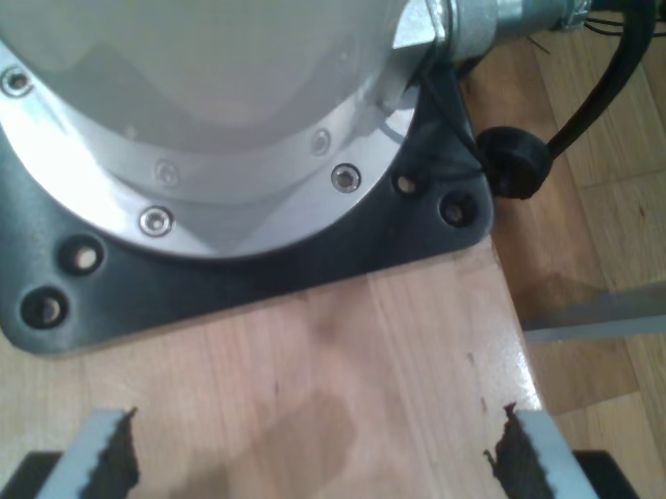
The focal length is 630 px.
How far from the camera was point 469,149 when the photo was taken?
0.642ft

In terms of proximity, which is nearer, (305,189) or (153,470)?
(305,189)

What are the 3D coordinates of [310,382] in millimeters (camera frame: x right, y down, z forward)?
(-7, 38, 188)

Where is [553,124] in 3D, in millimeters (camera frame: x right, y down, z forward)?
(357, -212, 1043)

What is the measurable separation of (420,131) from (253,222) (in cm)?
5.8

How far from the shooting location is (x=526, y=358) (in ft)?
0.65

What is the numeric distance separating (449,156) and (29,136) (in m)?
0.12

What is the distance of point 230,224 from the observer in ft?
0.51

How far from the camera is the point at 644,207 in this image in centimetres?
102.7

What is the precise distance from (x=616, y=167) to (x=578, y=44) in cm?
21.9

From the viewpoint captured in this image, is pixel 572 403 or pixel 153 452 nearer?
pixel 153 452

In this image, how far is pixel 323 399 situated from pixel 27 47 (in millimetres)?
133

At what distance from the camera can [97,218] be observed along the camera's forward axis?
0.17 m

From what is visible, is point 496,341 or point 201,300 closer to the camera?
point 201,300

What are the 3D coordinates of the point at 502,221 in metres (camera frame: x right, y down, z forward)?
(0.259, -0.050, 0.983)

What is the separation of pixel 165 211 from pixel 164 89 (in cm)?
7.1

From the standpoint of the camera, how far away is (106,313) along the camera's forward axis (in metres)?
0.18

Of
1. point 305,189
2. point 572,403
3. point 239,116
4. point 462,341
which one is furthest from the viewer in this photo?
point 572,403

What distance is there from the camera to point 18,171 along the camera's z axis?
17.9 cm

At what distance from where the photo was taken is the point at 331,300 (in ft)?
0.63

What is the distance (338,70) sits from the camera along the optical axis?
0.09 meters

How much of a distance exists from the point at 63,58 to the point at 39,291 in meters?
0.12

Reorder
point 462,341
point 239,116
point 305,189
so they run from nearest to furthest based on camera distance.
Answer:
1. point 239,116
2. point 305,189
3. point 462,341
